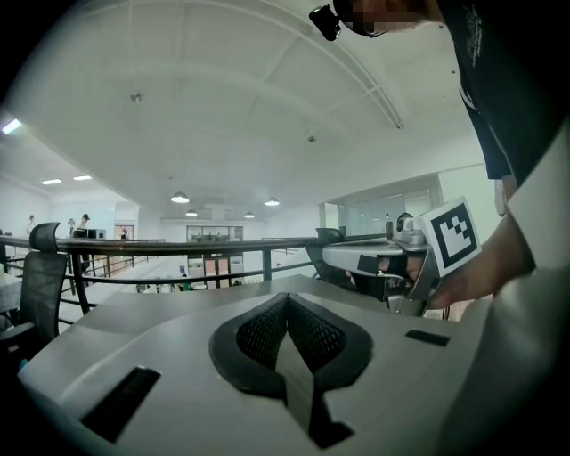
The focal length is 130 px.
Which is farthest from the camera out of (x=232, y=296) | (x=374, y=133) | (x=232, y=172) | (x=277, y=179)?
(x=277, y=179)

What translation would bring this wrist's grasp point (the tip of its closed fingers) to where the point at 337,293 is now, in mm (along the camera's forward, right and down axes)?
(517, 265, 290)

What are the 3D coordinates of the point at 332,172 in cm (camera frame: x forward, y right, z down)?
(393.0, 149.3, -173.4)

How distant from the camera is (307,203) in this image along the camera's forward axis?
487.3 centimetres

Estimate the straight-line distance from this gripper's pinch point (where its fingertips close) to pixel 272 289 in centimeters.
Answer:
71.6

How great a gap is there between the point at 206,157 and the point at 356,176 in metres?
4.528

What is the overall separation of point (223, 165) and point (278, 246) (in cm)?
433.2

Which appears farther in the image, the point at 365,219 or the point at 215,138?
the point at 365,219

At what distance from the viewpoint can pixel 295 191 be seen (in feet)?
17.228

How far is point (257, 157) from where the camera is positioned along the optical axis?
13.118ft

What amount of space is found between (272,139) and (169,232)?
587.8 centimetres

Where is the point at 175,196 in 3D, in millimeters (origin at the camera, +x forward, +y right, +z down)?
(3219, -3209, -900)

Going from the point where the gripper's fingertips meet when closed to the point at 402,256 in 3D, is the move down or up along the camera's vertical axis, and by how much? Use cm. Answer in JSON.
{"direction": "up", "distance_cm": 2.0}

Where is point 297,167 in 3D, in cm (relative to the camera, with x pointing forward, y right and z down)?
(476.8, 44.0, -222.6)

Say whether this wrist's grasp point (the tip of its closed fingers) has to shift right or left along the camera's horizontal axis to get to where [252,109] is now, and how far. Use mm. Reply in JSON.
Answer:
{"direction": "left", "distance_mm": 702}

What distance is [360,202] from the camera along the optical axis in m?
5.087

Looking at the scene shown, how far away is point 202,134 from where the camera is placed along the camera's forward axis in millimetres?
2691

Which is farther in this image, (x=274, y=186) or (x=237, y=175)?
(x=274, y=186)

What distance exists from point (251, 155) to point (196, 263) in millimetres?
6170

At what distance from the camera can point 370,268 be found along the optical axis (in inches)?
5.35

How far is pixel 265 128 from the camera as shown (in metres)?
2.876

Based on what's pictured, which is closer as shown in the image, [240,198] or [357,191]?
[357,191]

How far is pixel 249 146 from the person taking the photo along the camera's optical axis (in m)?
3.469

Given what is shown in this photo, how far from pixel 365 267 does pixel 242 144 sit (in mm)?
4217

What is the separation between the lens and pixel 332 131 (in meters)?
2.973

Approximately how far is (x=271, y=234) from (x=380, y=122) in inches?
227.69

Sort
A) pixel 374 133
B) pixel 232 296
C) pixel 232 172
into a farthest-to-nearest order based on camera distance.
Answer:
pixel 232 172, pixel 374 133, pixel 232 296
